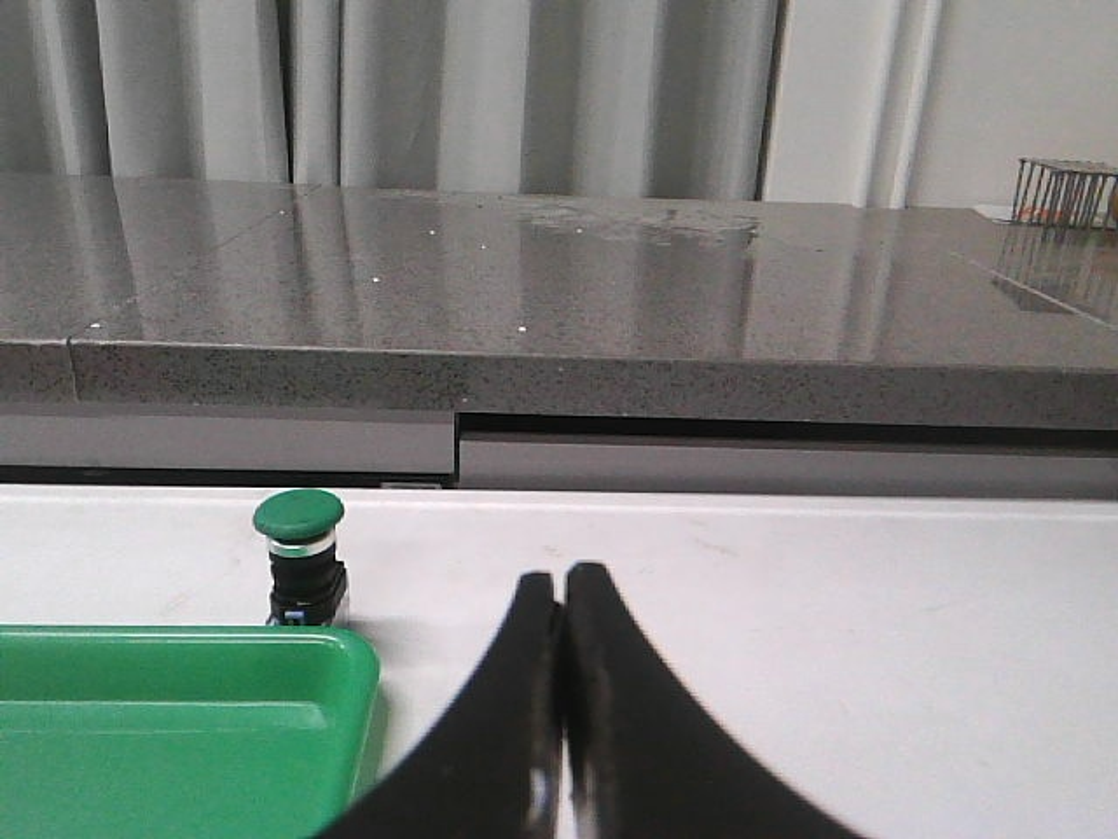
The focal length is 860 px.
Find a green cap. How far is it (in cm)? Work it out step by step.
Location: (297, 514)
Edge pixels: (254, 515), (343, 515)
Apparent span = 343 - 254 = 89 px
True span ≈ 3.9 cm
Distance from the camera = focal length * true span / apparent span = 860 * 3.9 / 89 = 37.7 cm
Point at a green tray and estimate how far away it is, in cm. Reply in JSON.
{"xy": [212, 733], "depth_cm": 36.6}
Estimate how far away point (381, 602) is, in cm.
45.3
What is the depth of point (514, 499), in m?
0.559
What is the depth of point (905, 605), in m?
0.470
